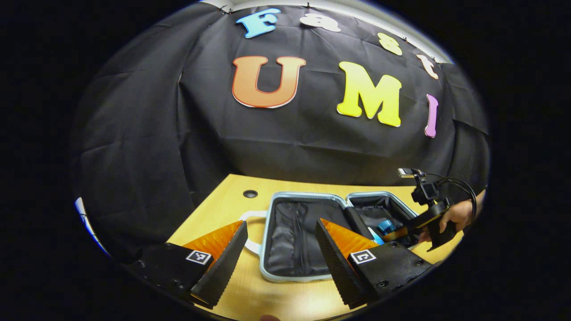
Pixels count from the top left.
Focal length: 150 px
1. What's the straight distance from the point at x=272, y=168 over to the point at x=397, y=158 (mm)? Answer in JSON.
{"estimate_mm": 609}
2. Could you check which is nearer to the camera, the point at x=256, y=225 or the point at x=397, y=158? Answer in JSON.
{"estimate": "point at x=256, y=225"}
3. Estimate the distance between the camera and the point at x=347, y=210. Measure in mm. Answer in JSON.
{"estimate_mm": 337}
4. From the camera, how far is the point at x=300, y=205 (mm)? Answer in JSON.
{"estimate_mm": 378}
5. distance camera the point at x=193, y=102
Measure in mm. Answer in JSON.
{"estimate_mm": 453}
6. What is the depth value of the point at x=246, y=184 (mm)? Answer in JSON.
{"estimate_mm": 525}
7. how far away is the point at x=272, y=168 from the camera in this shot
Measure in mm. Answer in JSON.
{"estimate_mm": 591}
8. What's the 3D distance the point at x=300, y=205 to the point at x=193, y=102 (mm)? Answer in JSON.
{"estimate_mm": 604}
